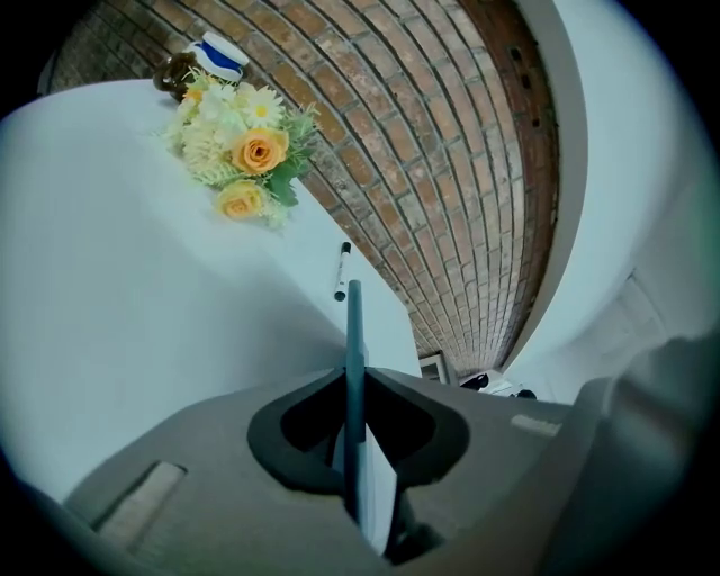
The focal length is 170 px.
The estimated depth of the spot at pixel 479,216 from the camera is 0.451 m.
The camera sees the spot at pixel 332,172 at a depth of 0.374 m.
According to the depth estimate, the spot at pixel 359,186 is 0.401 m from the camera.
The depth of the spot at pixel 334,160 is 0.353 m.
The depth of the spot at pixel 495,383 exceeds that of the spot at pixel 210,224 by 1.905 m.
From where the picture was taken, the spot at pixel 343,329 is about 0.226 m away.
